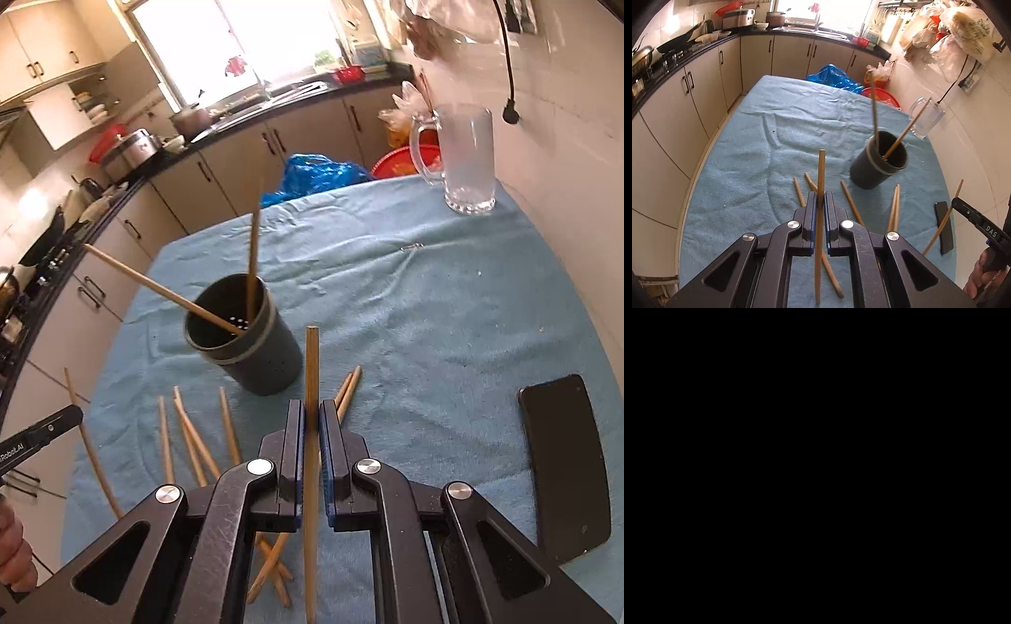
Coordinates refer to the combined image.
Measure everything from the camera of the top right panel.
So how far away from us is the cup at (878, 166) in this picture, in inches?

I'd estimate 8.9 in.

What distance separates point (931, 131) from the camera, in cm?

Looks like 59.9 cm.

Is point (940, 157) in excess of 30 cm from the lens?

Yes.

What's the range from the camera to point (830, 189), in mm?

That's 274 mm.

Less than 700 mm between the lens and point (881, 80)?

No.

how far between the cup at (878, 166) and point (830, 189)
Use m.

roughly 0.101 m

